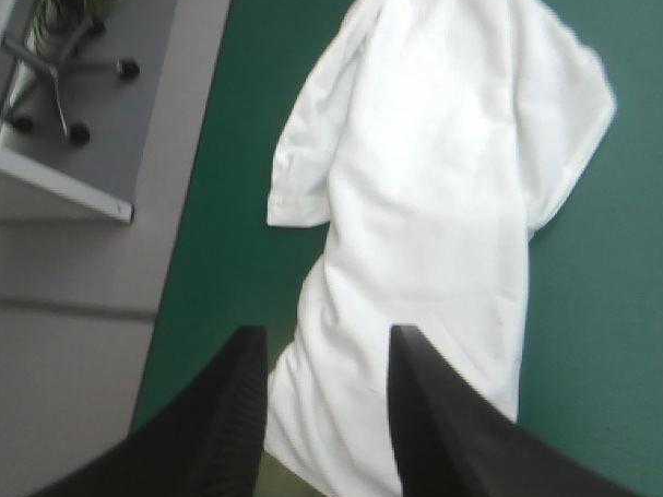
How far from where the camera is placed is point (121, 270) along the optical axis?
4.378 feet

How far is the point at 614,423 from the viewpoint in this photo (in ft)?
1.13

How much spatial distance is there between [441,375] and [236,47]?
1.610 feet

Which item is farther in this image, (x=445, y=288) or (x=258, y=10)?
(x=258, y=10)

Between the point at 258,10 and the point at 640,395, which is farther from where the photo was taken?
the point at 258,10

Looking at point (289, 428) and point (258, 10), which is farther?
point (258, 10)

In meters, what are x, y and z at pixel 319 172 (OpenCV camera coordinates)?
(-0.010, -0.063, 0.440)

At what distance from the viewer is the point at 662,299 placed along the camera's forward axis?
0.35m

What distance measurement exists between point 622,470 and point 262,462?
9.29 inches

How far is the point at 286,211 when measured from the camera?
44.5 cm

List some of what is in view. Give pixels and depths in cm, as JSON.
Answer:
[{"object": "white T-shirt", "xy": [439, 204], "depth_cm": 37.7}]

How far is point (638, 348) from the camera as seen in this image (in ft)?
1.14

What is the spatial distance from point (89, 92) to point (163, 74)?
0.27 meters

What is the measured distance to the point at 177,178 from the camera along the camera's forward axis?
53.78 inches

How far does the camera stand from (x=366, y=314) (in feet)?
1.21

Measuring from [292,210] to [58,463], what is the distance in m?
1.12

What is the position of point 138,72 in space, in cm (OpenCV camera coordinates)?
(-56.4, -51.4, 155.5)

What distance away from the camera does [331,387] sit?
36.4 cm
